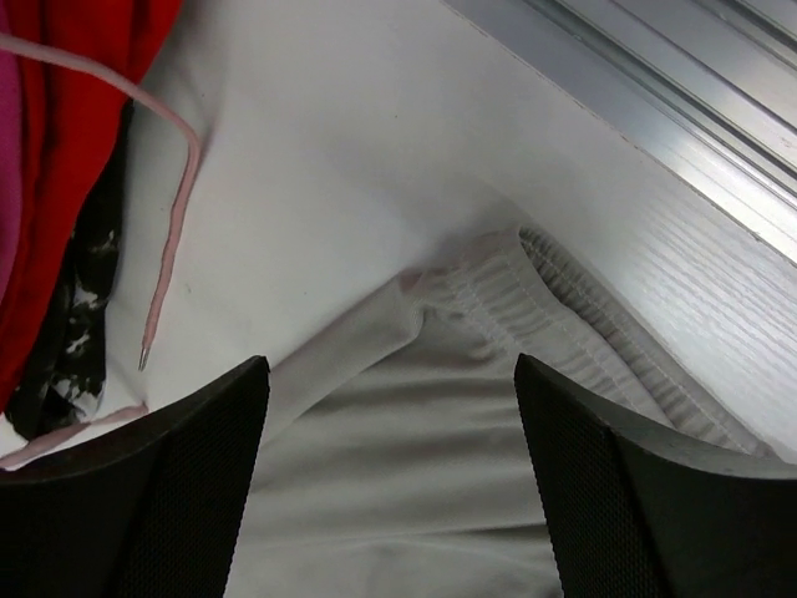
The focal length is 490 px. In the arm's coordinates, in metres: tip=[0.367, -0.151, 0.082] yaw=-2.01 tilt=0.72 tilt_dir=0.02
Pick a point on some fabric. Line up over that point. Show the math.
Fabric: at (394, 488)
Where the gripper would land: (444, 316)
Offset right in the picture ≈ -0.025 m
Offset up in the picture ≈ -0.090 m
Picture right, in the arm's axes = (cos(yaw), sin(yaw)) = (cos(-2.01), sin(-2.01)) = (-0.425, -0.905)
Picture up, in the arm's axes = (-sin(yaw), cos(yaw)) = (0.905, -0.425)
Move = offset right × picture right + offset up × picture up = -0.025 × (-0.425, -0.905) + (-0.090) × (0.905, -0.425) = (-0.071, 0.061) m
Target = tip + move = (0.367, -0.151) + (-0.071, 0.061) = (0.296, -0.090) m
Distance to move = √((-0.071)² + 0.061²) = 0.094 m
Lined up before the move (within 0.02 m)? 0.094 ≥ 0.02, so no
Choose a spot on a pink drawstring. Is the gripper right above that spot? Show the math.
Pink drawstring: at (47, 55)
Where the gripper would land: (444, 316)
Offset right in the picture ≈ -0.110 m
Offset up in the picture ≈ 0.095 m
Picture right, in the arm's axes = (cos(yaw), sin(yaw)) = (cos(-2.01), sin(-2.01)) = (-0.425, -0.905)
Picture up, in the arm's axes = (-sin(yaw), cos(yaw)) = (0.905, -0.425)
Move = offset right × picture right + offset up × picture up = -0.110 × (-0.425, -0.905) + 0.095 × (0.905, -0.425) = (0.133, 0.059) m
Target = tip + move = (0.367, -0.151) + (0.133, 0.059) = (0.500, -0.092) m
Distance to move = √(0.133² + 0.059²) = 0.145 m
Lined up (within 0.02 m)? 0.145 ≥ 0.02, so no
